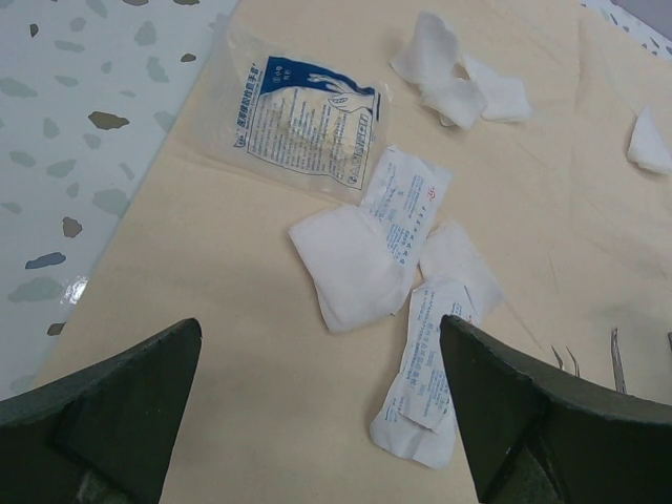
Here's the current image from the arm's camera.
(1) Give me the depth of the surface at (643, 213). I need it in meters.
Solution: 0.383m
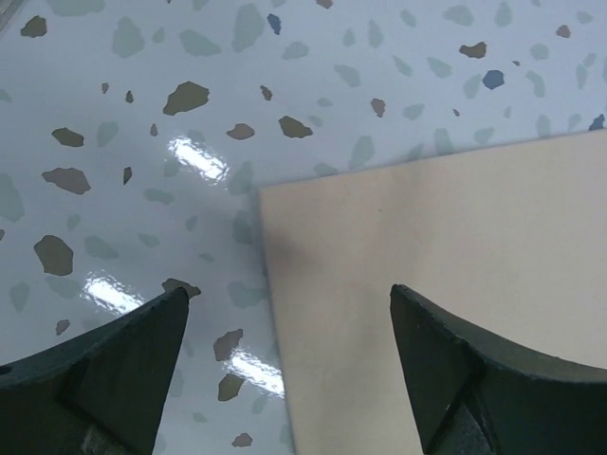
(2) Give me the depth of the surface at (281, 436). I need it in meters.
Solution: 0.213m
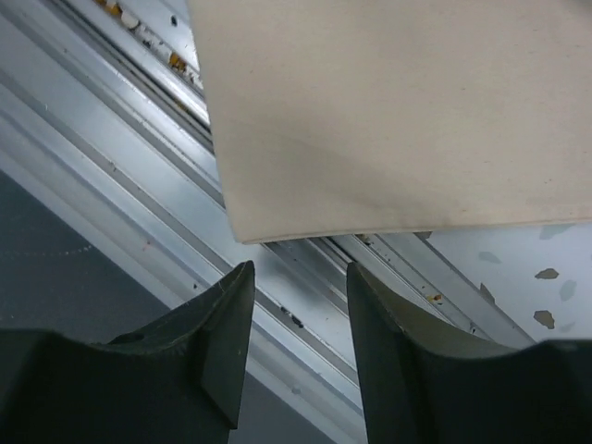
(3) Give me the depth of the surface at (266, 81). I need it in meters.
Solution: 0.164m
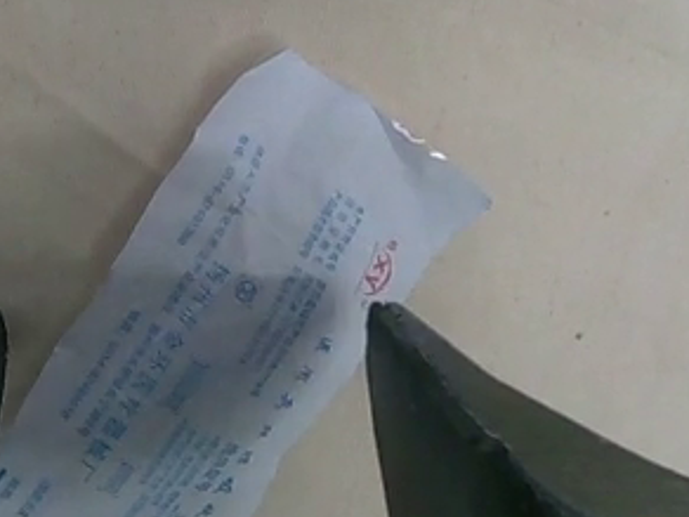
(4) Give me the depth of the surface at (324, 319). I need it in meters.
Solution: 0.172m
